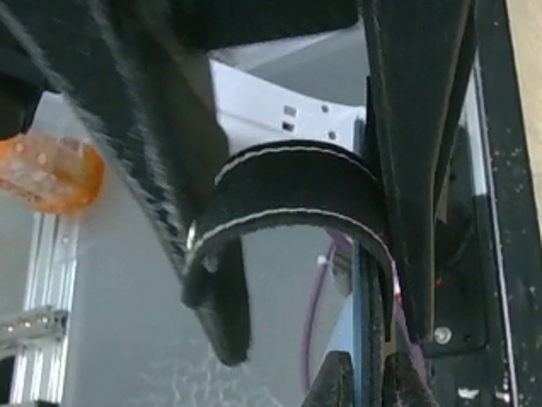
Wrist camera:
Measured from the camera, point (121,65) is 11.9 centimetres away.
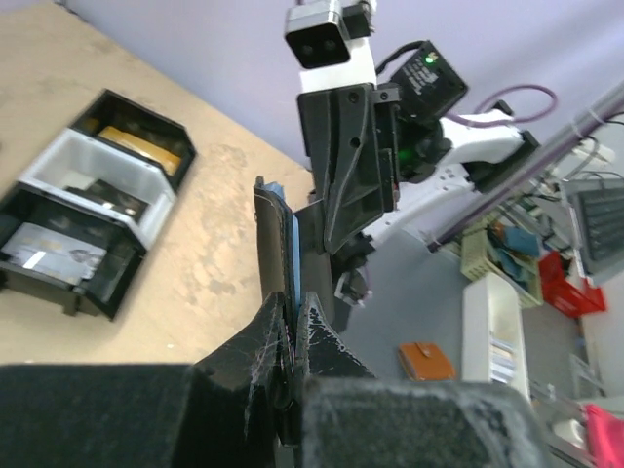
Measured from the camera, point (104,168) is 60.7 centimetres away.
